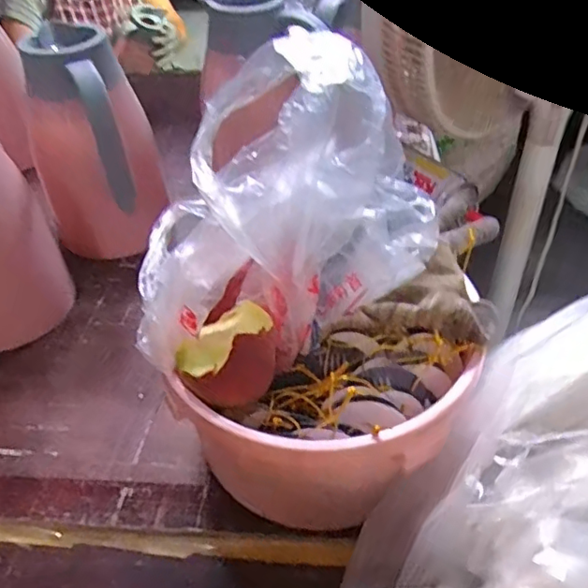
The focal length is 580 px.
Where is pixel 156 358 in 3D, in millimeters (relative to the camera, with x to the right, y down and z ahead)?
(-87, 41, 368)

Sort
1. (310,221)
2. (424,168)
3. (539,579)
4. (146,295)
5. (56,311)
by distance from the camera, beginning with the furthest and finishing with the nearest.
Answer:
1. (424,168)
2. (56,311)
3. (146,295)
4. (310,221)
5. (539,579)

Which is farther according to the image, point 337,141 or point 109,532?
point 109,532

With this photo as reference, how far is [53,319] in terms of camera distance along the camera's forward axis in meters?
0.595

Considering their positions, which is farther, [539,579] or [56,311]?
[56,311]

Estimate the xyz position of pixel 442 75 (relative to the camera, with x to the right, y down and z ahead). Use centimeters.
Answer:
(16.0, -23.6, 63.0)

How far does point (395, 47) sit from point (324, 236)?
393mm

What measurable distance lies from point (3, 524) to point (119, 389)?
14.1cm

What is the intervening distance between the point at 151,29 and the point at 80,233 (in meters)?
1.006

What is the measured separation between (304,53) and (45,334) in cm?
39.2

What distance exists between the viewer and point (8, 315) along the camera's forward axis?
55.1 centimetres

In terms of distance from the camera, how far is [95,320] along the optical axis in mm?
599

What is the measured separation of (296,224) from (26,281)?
317mm

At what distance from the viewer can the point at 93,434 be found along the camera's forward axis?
49.4cm

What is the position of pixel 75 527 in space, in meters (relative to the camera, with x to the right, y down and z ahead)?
(-0.164, 0.175, 0.437)

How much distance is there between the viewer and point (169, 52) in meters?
1.501

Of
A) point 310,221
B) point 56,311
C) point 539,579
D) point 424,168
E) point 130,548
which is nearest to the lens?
point 539,579

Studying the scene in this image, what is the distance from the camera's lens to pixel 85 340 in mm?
583

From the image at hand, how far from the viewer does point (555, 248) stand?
1.920m

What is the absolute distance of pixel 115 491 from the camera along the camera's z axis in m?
0.457

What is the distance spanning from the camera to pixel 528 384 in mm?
366

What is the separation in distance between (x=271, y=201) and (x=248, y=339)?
85 millimetres
